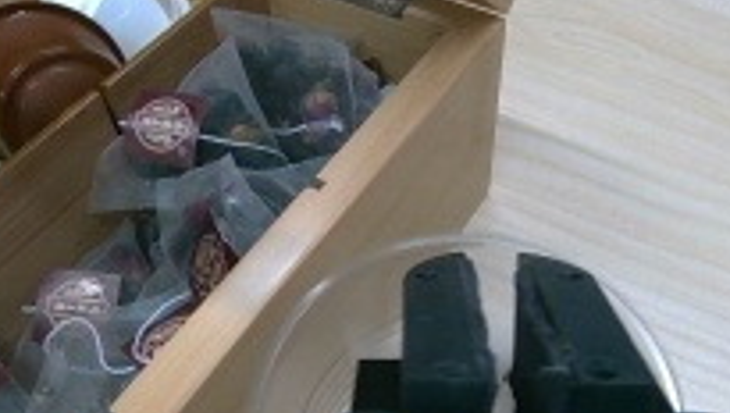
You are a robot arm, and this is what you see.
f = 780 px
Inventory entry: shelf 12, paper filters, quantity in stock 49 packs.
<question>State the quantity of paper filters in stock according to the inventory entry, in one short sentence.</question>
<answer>There are 49 packs of paper filters in stock.</answer>
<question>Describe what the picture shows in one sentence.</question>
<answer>A wooden box holding mesh tea bags with dark red tags sits on a pale wood-grain surface, with black gripper fingers and a clear round rim in front of it.</answer>
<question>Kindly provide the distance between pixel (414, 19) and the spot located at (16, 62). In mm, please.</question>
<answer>108 millimetres</answer>
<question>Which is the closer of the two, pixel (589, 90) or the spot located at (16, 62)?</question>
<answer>the spot located at (16, 62)</answer>
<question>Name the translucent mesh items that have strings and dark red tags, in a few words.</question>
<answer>Tea bags</answer>
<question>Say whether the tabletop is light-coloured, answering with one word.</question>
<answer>Yes</answer>
